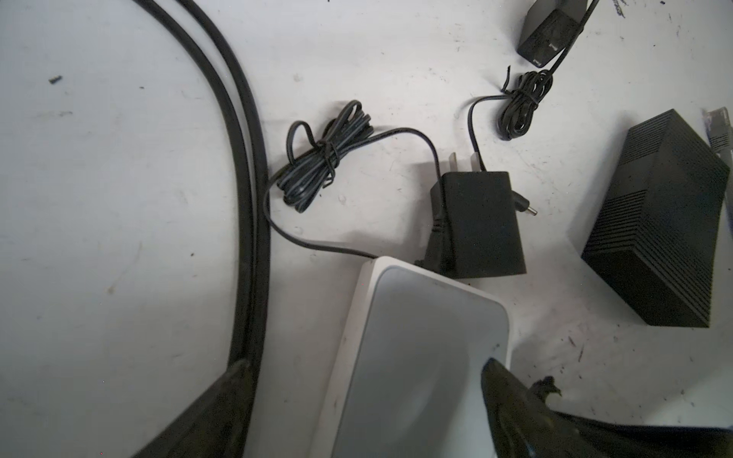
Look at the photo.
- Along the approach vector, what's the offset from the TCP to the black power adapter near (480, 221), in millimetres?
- Approximately 48 mm
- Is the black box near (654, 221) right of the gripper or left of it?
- Right
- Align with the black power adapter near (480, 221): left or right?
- Right
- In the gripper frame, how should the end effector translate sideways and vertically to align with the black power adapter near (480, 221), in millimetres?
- 57 mm to the right, 33 mm up
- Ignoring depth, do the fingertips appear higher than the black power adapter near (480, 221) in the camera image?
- No
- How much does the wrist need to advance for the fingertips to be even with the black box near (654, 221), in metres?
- Approximately 0.079 m
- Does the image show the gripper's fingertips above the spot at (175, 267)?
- No
